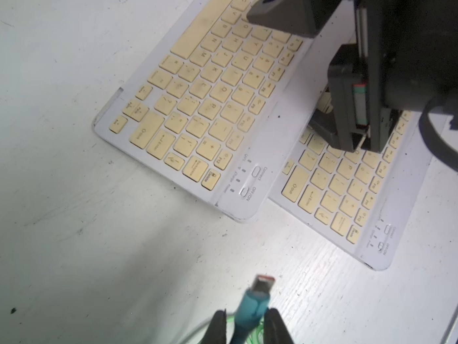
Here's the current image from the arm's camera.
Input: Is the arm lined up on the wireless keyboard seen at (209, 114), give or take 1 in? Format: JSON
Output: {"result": false}
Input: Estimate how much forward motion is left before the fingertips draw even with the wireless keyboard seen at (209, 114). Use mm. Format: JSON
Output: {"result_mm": 138}
